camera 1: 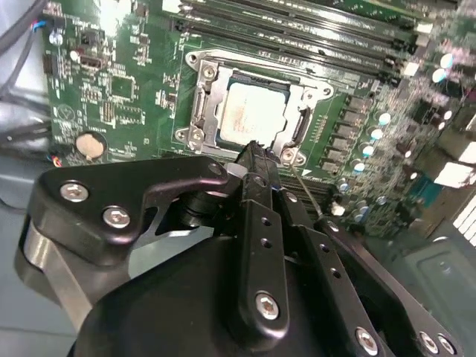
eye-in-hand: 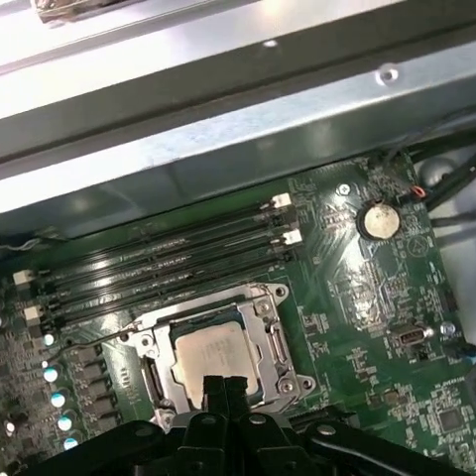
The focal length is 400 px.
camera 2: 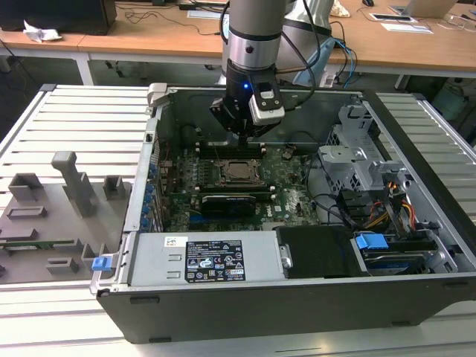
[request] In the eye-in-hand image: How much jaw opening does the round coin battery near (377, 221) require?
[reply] The span of the round coin battery near (377, 221) from edge to edge is 0.024 m.
